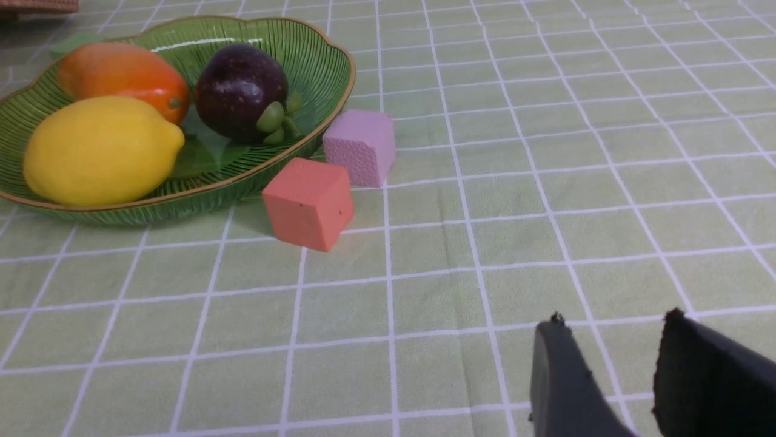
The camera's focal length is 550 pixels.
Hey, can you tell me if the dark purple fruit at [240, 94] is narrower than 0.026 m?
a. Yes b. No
b
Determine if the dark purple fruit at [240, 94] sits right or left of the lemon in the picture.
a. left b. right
b
